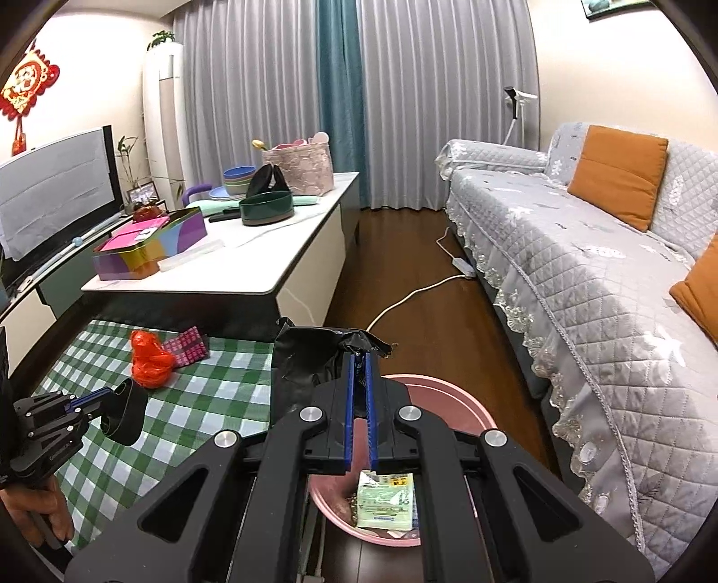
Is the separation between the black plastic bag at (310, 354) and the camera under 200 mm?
yes

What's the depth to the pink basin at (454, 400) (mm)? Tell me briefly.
364 mm from the camera.

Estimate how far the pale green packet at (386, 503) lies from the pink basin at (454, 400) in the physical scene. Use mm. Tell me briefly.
Looks like 226 mm.

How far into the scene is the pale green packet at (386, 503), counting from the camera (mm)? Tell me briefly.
It's 374 mm away.

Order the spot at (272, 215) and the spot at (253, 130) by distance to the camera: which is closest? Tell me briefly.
The spot at (272, 215) is the nearer one.

